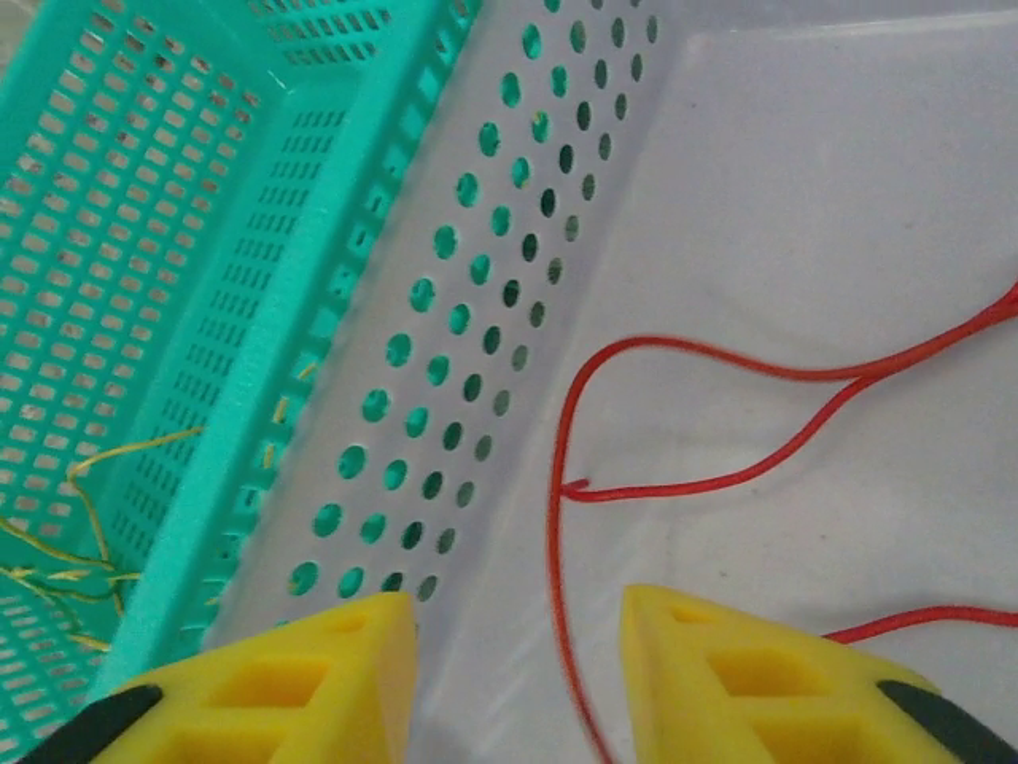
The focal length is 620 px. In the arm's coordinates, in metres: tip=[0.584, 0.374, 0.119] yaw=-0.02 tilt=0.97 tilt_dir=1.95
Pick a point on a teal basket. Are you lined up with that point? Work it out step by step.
Teal basket: at (207, 155)
Where the gripper would land if lowered straight down: (678, 633)
Error right in the image ≈ -0.208 m
Error up in the image ≈ 0.237 m
Image right, in the arm's axes = (cos(yaw), sin(yaw)) = (cos(-0.02), sin(-0.02)) = (1.000, -0.020)
Image up, in the arm's axes = (-sin(yaw), cos(yaw)) = (0.020, 1.000)
Move = error right × image right + error up × image up = -0.208 × (1.000, -0.020) + 0.237 × (0.020, 1.000) = (-0.203, 0.241) m
Goal = tip + move = (0.584, 0.374) + (-0.203, 0.241) = (0.381, 0.615) m
Distance to move = √((-0.203)² + 0.241²) = 0.315 m
Lined up (within 0.02 m)? 0.315 ≥ 0.02, so no
